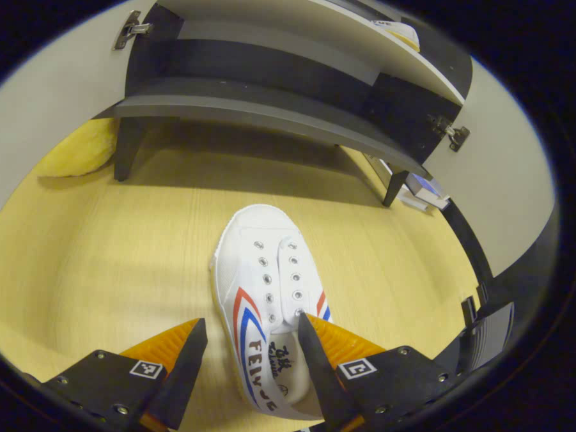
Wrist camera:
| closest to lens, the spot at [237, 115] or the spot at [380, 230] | The spot at [237, 115]. |
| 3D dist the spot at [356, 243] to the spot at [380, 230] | 3.1 inches. |
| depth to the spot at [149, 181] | 8.3 inches. |
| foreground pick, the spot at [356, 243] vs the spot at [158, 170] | The spot at [158, 170]. |
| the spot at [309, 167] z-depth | 14.5 inches. |
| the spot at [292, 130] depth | 7.4 inches. |
